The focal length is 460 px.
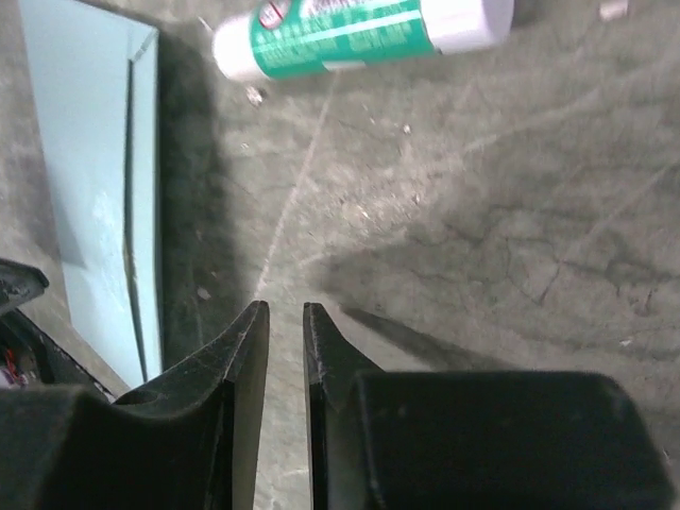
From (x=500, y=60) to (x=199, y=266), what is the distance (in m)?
0.14

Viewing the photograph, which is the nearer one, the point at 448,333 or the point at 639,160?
the point at 639,160

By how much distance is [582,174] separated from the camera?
10.2 centimetres

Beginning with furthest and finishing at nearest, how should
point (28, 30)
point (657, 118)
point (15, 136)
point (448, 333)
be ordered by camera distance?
point (15, 136)
point (28, 30)
point (448, 333)
point (657, 118)

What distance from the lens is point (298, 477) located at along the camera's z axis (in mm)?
209

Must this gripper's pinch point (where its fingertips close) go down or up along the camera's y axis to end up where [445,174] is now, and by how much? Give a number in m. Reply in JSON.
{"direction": "up", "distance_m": 0.038}

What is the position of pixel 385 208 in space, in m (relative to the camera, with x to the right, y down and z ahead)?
(0.013, -0.013, 0.134)

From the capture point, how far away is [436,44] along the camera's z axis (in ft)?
0.30

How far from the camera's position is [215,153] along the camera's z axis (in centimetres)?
16.8

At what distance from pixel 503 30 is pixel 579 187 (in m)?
0.04

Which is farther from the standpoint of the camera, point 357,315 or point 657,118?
point 357,315

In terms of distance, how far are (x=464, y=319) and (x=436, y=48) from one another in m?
0.07

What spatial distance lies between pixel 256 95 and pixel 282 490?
18.1cm

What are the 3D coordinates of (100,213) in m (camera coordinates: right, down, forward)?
(-0.124, -0.022, 0.229)

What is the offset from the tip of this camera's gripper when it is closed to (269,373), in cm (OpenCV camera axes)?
(-1.3, 3.2, 4.6)

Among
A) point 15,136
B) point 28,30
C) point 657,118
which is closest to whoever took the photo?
point 657,118

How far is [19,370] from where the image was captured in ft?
1.38

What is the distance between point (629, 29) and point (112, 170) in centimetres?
19.8

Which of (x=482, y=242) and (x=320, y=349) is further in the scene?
(x=482, y=242)

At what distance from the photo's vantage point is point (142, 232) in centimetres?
20.6

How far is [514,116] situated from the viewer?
10.6cm

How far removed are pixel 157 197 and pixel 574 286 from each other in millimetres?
159

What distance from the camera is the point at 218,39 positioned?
0.12 metres

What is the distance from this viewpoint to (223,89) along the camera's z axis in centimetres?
15.5

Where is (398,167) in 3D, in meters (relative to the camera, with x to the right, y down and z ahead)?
(0.016, -0.024, 0.127)

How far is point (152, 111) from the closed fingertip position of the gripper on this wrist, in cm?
9.6

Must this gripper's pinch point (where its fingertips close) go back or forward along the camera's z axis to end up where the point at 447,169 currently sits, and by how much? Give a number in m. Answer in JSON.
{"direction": "back", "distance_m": 0.029}
